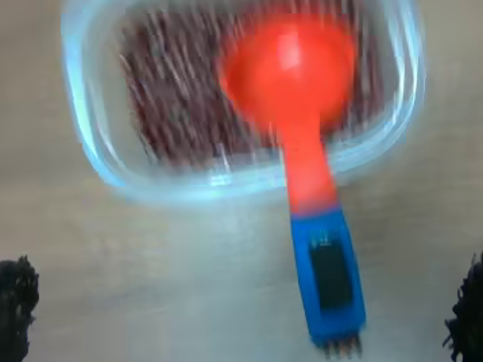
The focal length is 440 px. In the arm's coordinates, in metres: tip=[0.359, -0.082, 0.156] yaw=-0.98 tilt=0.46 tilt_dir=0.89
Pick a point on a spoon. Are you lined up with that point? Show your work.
Spoon: pixel (288, 66)
Going straight down, the gripper lands at: (282, 214)
Offset right in the picture ≈ -0.001 m
Offset up in the picture ≈ 0.065 m
Picture right, in the arm's axes = (cos(yaw), sin(yaw)) = (cos(-0.98), sin(-0.98)) = (0.557, -0.830)
Picture up, in the arm's axes = (-sin(yaw), cos(yaw)) = (0.830, 0.557)
Move = offset right × picture right + offset up × picture up = -0.001 × (0.557, -0.830) + 0.065 × (0.830, 0.557) = (0.053, 0.037) m
Goal = tip + move = (0.359, -0.082) + (0.053, 0.037) = (0.412, -0.045) m
Length of the move = √(0.053² + 0.037²) = 0.065 m
Lined up (within 0.02 m)? 0.065 ≥ 0.02, so no
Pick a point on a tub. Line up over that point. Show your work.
Tub: pixel (93, 33)
Going straight down, the gripper lands at: (282, 214)
Offset right in the picture ≈ -0.095 m
Offset up in the picture ≈ 0.082 m
Picture right, in the arm's axes = (cos(yaw), sin(yaw)) = (cos(-0.98), sin(-0.98)) = (0.557, -0.830)
Picture up, in the arm's axes = (-sin(yaw), cos(yaw)) = (0.830, 0.557)
Move = offset right × picture right + offset up × picture up = -0.095 × (0.557, -0.830) + 0.082 × (0.830, 0.557) = (0.015, 0.125) m
Goal = tip + move = (0.359, -0.082) + (0.015, 0.125) = (0.374, 0.043) m
Length of the move = √(0.015² + 0.125²) = 0.126 m
Already lined up (within 0.02 m)? 0.126 ≥ 0.02, so no
